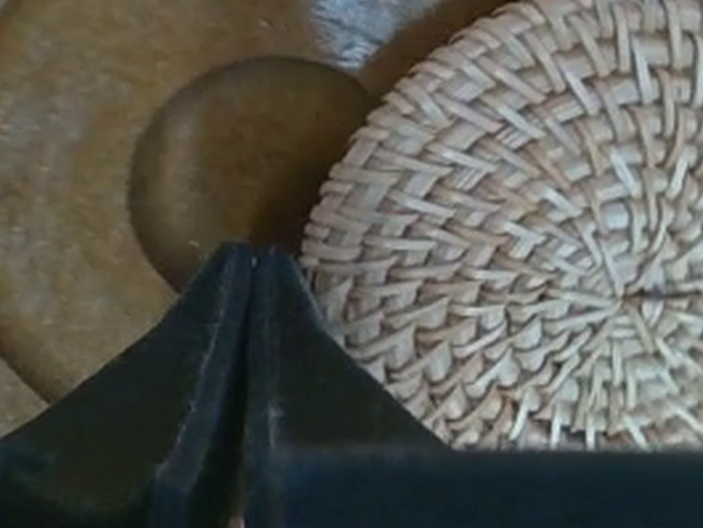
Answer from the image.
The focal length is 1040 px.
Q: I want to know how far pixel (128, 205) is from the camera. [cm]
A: Approximately 14.4 centimetres.
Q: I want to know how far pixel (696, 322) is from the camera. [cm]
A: Approximately 14.8 centimetres.
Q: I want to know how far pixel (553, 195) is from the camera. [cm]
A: Approximately 14.0 centimetres.
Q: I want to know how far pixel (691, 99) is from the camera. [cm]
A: Approximately 13.6 centimetres.
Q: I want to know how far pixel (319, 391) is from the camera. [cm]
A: Approximately 9.4 centimetres.
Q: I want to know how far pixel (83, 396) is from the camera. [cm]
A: Approximately 9.2 centimetres.
